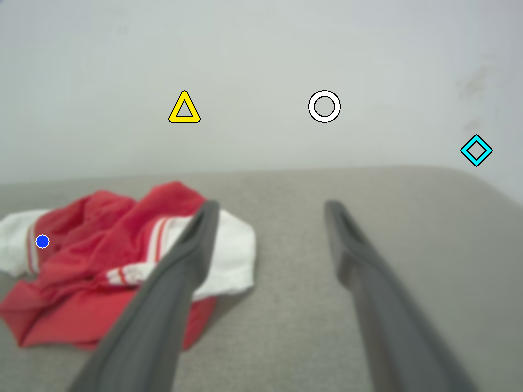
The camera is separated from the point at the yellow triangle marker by 592 mm.
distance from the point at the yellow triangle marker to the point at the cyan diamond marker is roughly 691 mm
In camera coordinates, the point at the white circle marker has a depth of 579 mm.
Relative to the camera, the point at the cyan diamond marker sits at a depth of 611 mm.
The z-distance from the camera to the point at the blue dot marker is 268 mm.
